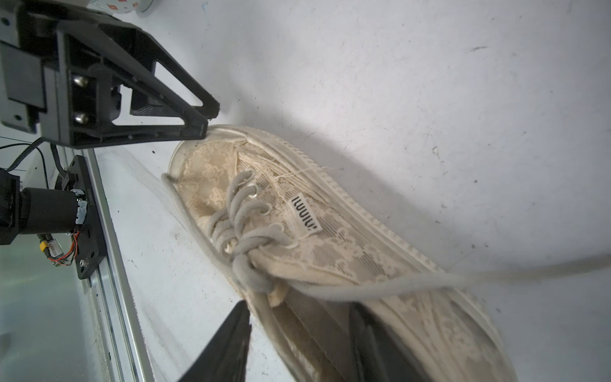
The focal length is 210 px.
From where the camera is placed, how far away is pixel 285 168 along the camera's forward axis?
5.49 inches

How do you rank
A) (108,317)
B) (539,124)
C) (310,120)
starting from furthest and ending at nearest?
1. (108,317)
2. (310,120)
3. (539,124)

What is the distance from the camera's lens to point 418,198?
5.24 inches

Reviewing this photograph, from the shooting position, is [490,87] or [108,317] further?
[108,317]

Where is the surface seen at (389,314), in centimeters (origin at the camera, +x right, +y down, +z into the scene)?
(3.3, 4.2, 7.8)

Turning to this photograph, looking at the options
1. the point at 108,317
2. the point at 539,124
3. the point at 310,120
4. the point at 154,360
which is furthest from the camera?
the point at 108,317

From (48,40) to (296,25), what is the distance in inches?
6.63

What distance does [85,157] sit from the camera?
36.8 cm

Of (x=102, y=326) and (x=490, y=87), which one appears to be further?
(x=102, y=326)

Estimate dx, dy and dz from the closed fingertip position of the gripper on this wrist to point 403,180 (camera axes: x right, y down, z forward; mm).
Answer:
(68, -56, 43)

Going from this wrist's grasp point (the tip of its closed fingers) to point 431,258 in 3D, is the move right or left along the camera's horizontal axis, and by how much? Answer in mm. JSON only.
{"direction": "right", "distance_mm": 79}

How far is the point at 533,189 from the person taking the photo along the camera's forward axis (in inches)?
4.36

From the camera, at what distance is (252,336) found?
0.586 ft

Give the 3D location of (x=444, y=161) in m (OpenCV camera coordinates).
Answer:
(0.089, -0.017, 0.129)

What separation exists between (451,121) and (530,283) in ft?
0.292

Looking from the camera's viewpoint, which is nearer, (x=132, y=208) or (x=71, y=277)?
(x=132, y=208)

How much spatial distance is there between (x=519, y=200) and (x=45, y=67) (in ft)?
0.864

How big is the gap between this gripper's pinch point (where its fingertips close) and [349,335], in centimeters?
2.4

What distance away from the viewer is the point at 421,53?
14.3 centimetres

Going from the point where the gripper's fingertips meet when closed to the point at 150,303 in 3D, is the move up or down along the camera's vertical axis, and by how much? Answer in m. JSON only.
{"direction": "down", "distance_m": 0.069}

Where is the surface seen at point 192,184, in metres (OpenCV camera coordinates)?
(-0.082, -0.005, 0.168)

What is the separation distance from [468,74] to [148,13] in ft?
1.415

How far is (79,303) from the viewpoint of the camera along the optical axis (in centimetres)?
31.9

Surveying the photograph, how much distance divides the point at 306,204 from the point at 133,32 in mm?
192

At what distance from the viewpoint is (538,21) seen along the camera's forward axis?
0.118 metres

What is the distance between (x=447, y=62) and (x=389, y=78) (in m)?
0.034

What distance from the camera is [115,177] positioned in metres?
0.313
